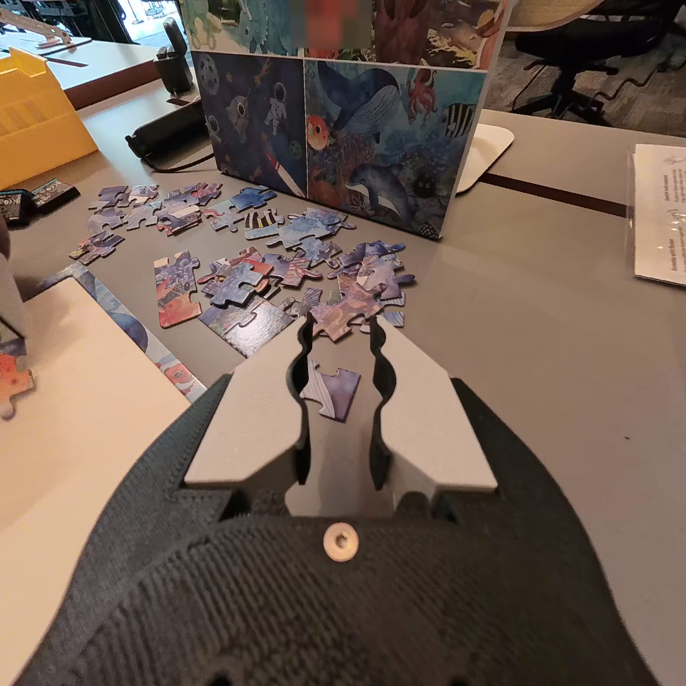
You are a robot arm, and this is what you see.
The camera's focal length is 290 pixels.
**which one is more distant the yellow bin near (33, 122) or the puzzle box near (352, 111)**
yellow bin

**Work out whether the sleeve near (660, 215) or the spot at (235, 386) is the more distant one.**
sleeve near (660, 215)

**What's the depth of the spot at (443, 185) in this frame? I need it in cm.**
22.9

**Camera distance of the spot at (58, 586)? I need it in cm.**
14.2

**Need to know the nearer one: the spot at (115, 495) or the spot at (154, 366).**
spot at (115, 495)

**For the log: distance between the puzzle box near (352, 111) and the sleeve near (660, 215)? I need it in cm.**
27.5

**If I'm looking through this camera, how far away is the spot at (414, 298)? I need it in cm.**
22.5

**Camera-to-spot at (296, 417) range? I need it in cm.**
7.8

